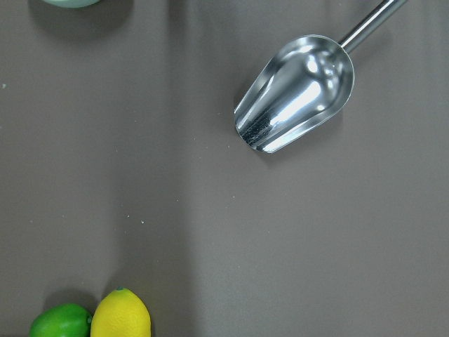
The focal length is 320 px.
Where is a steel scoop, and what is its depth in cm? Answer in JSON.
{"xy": [295, 95], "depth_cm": 37.8}
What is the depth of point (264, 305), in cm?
40.0
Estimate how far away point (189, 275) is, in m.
0.40
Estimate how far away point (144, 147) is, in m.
0.41
